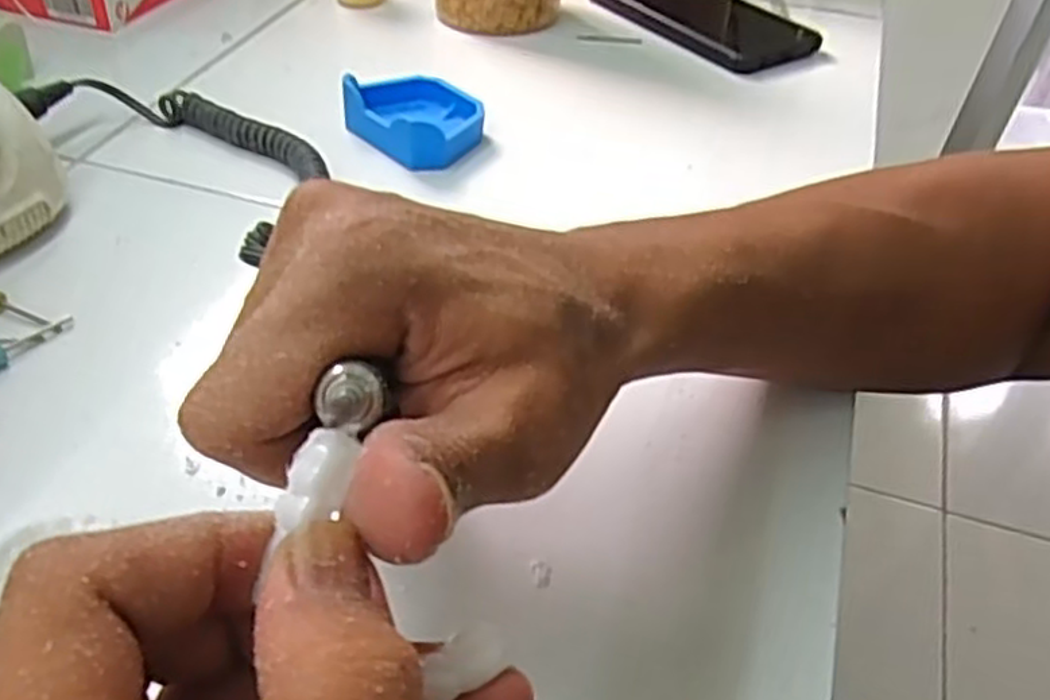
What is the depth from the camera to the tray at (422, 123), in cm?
48.4
